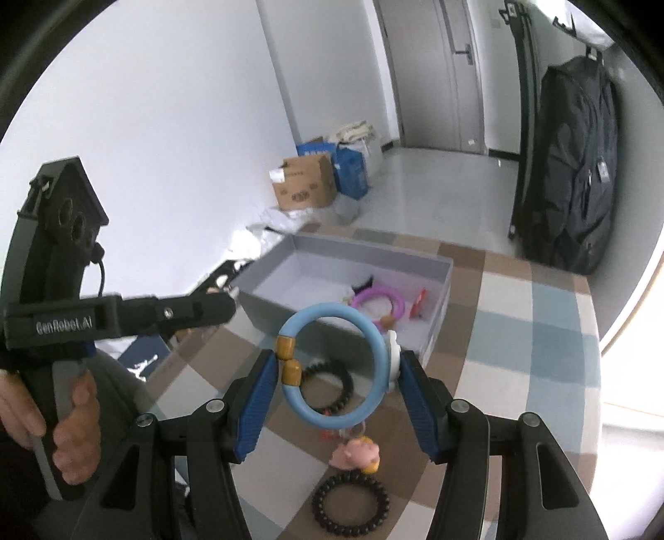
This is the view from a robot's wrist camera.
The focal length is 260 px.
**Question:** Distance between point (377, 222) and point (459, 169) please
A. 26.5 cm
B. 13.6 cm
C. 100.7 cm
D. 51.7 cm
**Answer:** C

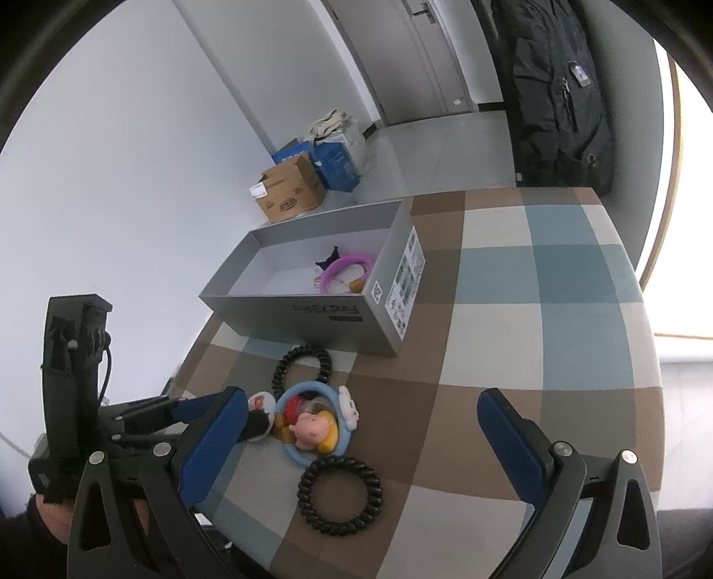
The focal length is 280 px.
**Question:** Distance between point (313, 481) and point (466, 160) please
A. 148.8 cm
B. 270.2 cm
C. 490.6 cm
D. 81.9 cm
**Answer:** A

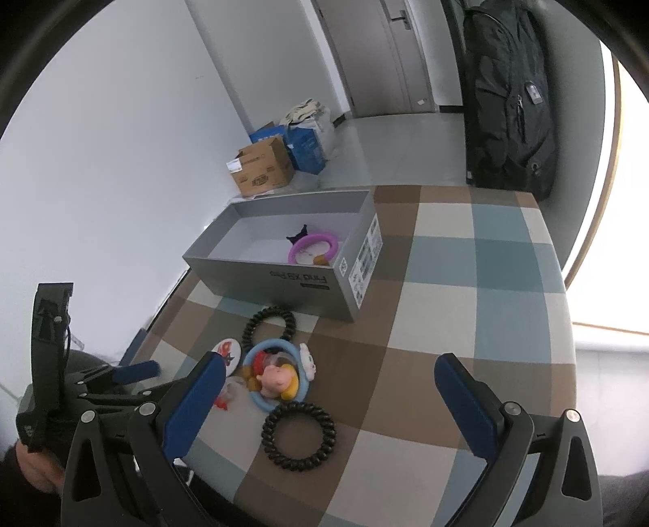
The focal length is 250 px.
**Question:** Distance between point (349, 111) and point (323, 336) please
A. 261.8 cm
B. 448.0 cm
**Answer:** A

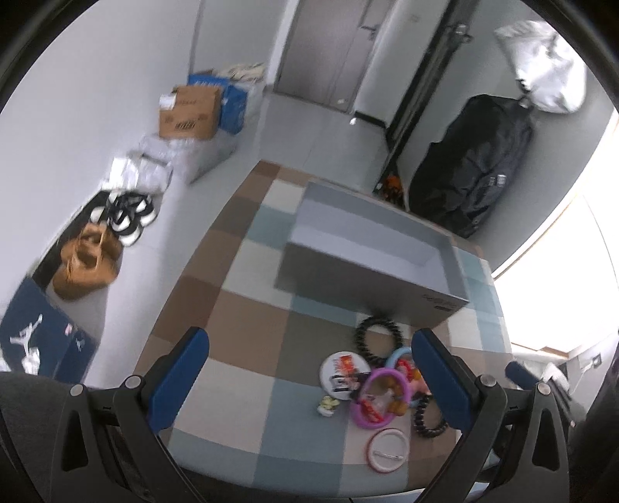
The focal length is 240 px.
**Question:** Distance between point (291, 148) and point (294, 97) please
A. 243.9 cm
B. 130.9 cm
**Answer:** B

